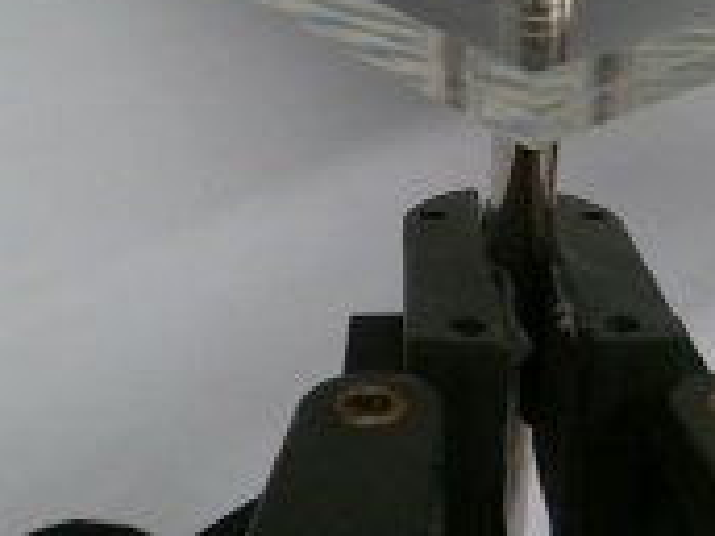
Depth of pixel (608, 301) from the viewer in millimetres? Roughly is fine. Just the number.
Answer:
87
Need to know if pixel (47, 151) is further from the camera than the metal standoff post. Answer yes or no.
Answer:
yes
